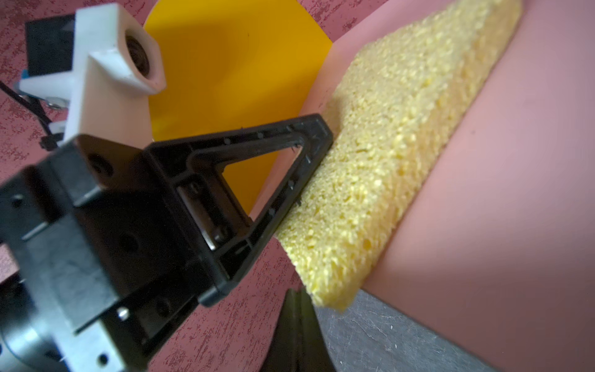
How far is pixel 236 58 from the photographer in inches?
7.05

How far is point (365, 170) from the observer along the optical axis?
0.263ft

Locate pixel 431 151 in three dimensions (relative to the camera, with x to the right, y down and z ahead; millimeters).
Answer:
(50, -10, 76)

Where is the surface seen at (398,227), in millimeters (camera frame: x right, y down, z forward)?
(39, 16, 77)

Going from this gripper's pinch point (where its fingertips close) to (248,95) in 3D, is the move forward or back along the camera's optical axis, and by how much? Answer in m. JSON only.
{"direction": "forward", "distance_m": 0.091}

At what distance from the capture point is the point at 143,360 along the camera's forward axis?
0.189 feet

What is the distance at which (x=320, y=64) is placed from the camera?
0.23m

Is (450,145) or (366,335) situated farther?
(366,335)

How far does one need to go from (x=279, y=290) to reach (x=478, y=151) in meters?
0.66

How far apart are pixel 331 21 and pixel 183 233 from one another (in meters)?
0.40

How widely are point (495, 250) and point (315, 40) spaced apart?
0.23 meters

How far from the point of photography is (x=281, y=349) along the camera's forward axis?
0.06 metres

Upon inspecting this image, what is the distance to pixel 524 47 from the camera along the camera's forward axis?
7.3cm

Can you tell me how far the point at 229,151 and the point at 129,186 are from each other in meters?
0.04

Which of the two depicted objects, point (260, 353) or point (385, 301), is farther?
point (260, 353)

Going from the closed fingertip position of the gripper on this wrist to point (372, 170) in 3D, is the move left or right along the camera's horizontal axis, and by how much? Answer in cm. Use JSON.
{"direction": "right", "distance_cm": 3.0}

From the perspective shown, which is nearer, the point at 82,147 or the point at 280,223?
the point at 82,147

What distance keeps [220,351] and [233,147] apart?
0.65 m

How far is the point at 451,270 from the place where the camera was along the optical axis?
6.1cm

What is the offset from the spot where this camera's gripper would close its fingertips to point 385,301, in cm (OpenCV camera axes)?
(3.2, -1.2, -2.4)

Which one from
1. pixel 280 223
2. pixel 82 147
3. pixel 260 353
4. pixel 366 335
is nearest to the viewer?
pixel 82 147

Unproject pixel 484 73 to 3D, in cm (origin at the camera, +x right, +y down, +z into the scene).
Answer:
(6.9, -3.6, 7.5)

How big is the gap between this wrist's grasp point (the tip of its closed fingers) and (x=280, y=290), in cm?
60.3

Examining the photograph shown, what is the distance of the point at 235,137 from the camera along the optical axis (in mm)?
93

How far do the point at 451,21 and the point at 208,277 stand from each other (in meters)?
0.13

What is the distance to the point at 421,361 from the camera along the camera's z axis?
366mm

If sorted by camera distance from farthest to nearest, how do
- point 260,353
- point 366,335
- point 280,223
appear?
point 260,353 → point 366,335 → point 280,223
